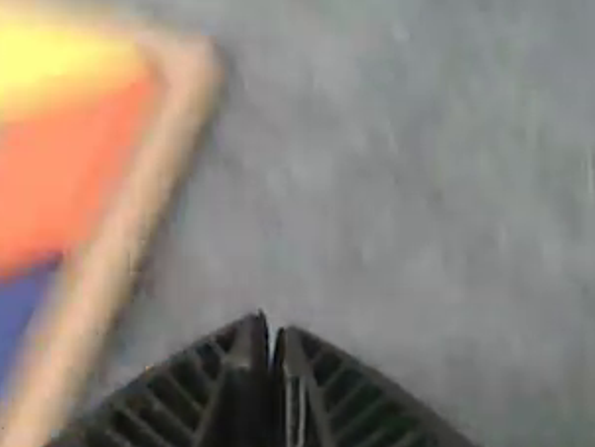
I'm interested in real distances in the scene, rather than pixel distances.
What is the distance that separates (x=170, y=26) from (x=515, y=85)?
3.38 inches

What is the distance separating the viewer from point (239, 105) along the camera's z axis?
8.13 inches

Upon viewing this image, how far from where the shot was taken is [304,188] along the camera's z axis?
0.20m

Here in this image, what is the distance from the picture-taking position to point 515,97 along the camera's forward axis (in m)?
0.22

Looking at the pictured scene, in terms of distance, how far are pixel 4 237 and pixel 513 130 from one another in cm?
11.8

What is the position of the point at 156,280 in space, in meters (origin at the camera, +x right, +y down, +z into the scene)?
(-0.029, 0.012, 0.187)

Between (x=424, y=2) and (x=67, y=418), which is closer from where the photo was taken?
(x=67, y=418)

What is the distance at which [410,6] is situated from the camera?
0.23 metres

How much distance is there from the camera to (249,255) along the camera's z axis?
19.3 centimetres

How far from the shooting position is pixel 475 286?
0.20 meters

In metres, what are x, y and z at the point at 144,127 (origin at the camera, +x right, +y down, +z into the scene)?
(-0.033, -0.021, 0.193)

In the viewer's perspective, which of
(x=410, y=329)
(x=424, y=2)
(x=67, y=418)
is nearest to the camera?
(x=67, y=418)

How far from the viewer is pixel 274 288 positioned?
19.0cm

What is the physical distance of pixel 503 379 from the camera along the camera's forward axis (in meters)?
0.19

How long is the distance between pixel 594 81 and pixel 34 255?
141 mm

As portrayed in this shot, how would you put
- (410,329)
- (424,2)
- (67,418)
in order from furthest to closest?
(424,2)
(410,329)
(67,418)

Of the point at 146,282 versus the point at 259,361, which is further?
the point at 146,282

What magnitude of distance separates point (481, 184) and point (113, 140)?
0.08 meters

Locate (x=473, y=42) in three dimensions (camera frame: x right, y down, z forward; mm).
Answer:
(45, -46, 223)

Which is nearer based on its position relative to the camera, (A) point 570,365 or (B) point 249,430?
(B) point 249,430

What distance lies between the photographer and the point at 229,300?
7.39 inches

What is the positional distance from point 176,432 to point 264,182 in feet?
0.34
